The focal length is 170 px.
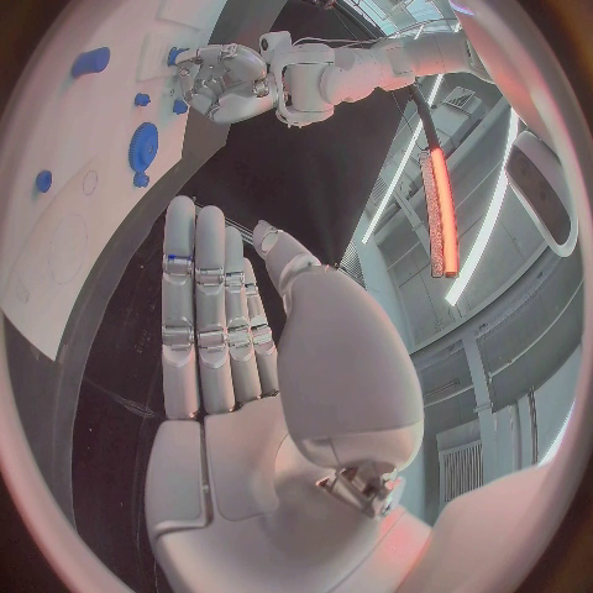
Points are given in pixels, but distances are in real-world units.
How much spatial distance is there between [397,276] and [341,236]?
6.328ft

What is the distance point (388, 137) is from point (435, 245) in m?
1.132

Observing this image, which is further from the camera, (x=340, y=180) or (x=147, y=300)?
(x=340, y=180)

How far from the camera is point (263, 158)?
0.919 m

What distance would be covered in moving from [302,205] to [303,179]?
0.152m

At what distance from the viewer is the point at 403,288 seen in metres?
2.516

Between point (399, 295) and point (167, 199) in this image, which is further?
point (399, 295)

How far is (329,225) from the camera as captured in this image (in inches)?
50.28

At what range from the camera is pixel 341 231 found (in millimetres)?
1337

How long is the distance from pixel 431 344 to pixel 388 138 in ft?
5.680

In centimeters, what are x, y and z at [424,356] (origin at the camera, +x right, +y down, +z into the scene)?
(152.6, 55.8, 150.8)

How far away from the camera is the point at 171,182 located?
0.997 ft

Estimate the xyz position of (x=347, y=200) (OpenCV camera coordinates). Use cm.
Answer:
(45.1, -60.9, 120.8)

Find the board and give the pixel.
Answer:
(50, 247)

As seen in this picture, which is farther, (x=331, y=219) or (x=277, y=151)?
(x=331, y=219)

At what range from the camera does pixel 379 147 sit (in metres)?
1.038

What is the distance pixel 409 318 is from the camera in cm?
230.6

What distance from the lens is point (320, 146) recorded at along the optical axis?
95.4 cm
